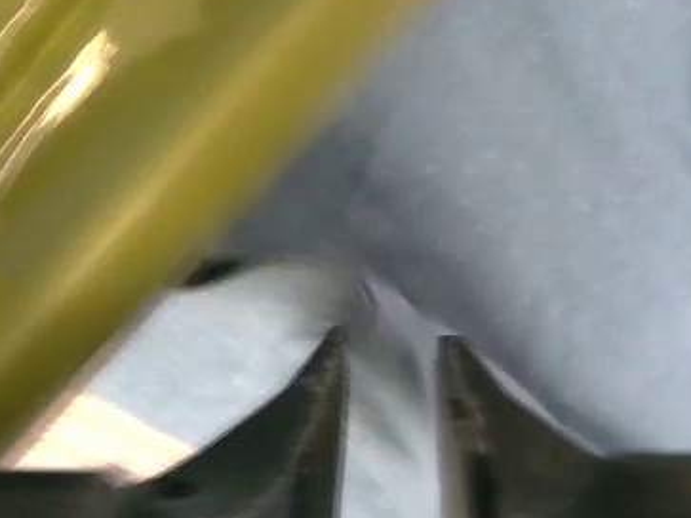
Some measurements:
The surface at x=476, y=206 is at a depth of 9.8 inches.
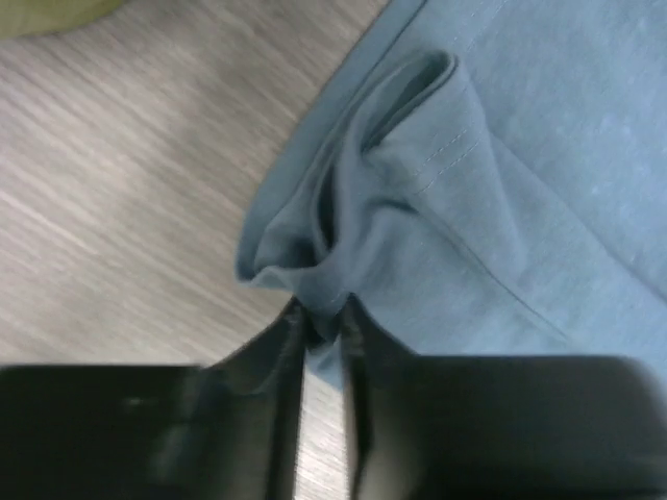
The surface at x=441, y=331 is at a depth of 6.4 inches.
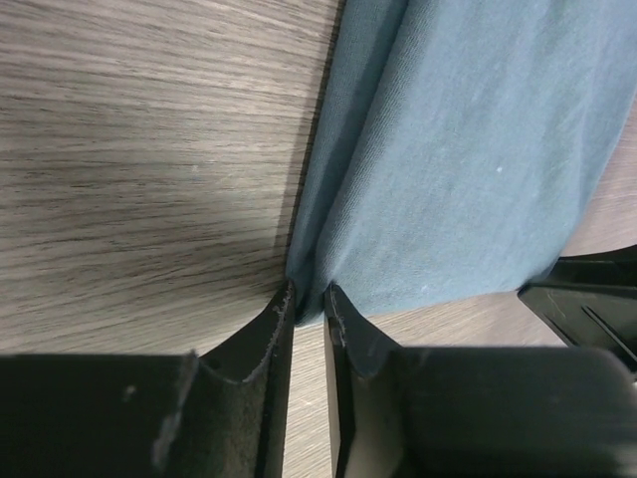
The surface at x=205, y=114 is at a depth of 4.1 inches.
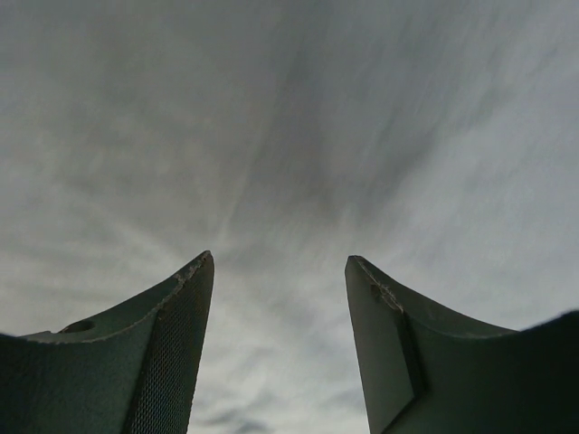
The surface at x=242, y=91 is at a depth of 5.2 inches.
